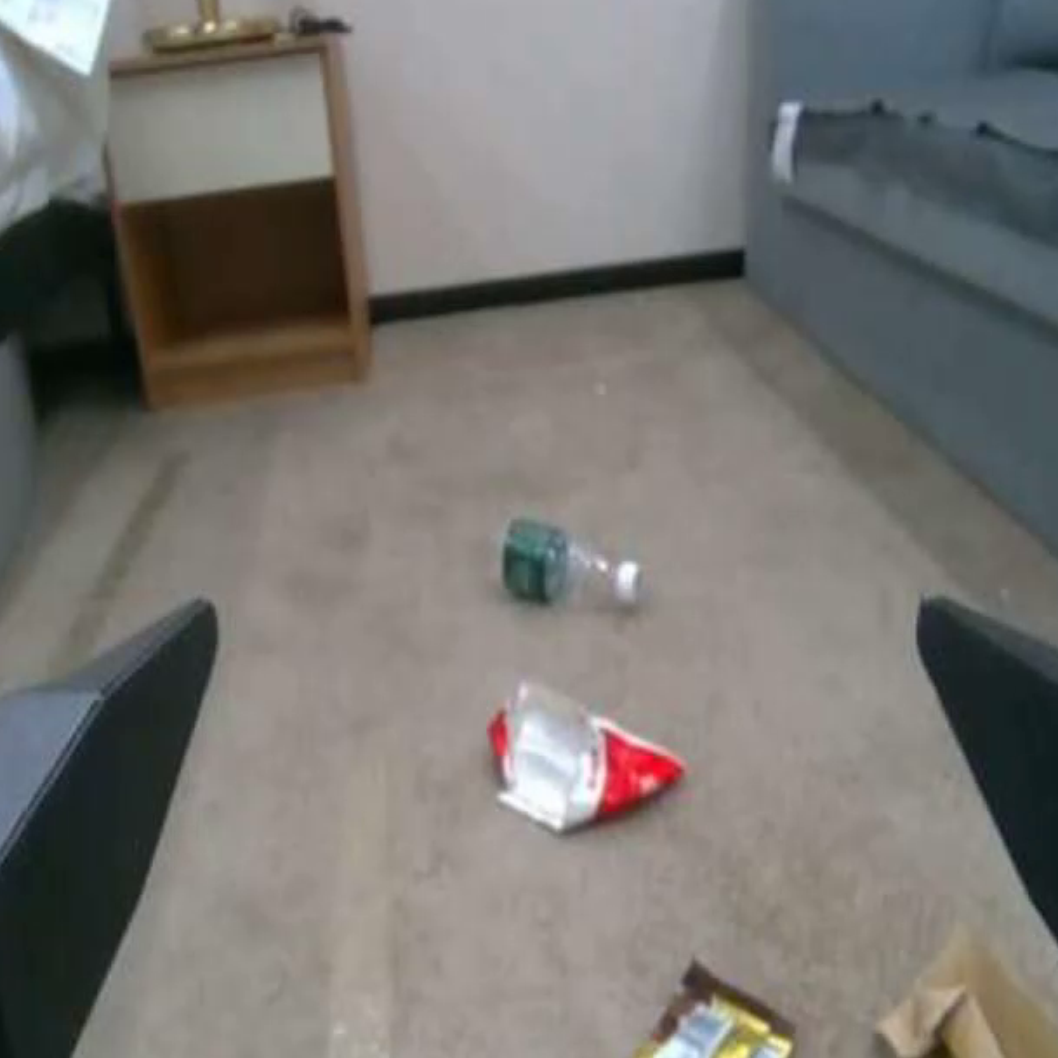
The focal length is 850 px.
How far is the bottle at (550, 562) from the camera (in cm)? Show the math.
True span ≈ 14.4 cm
Edges: (502, 560), (638, 566)
Span in the image = √((638 − 502)² + (566 − 560)²) = 136 px
Depth = focal length × true span / span in the image = 850 × 14.4 / 136 = 90.0 cm
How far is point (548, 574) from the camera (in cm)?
90.6
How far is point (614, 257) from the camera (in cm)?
184.4
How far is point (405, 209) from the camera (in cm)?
177.2
